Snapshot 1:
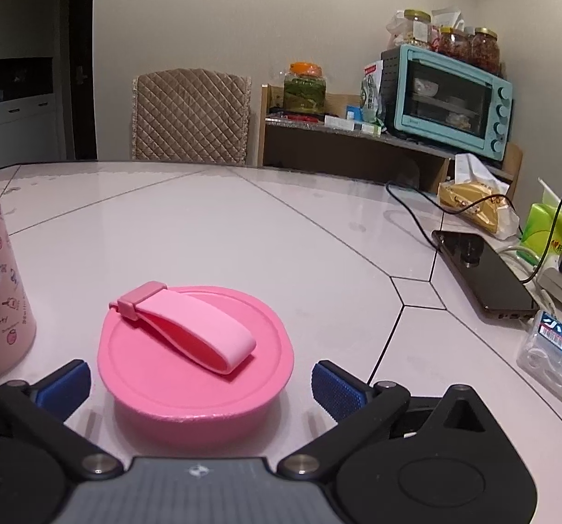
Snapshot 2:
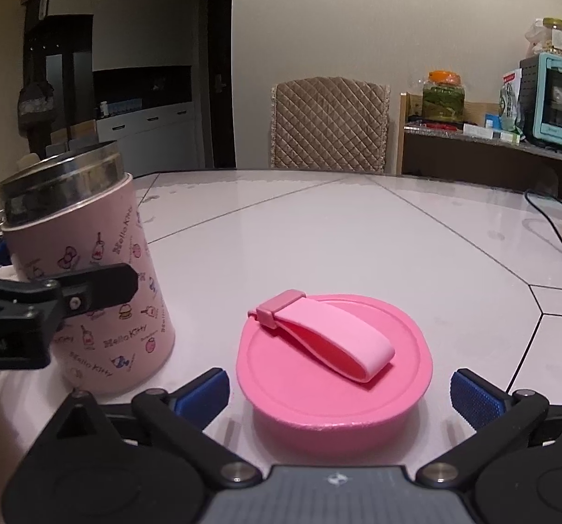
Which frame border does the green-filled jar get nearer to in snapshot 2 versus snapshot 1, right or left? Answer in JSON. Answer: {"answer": "right"}
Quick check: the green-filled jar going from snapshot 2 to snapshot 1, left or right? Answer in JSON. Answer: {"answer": "left"}
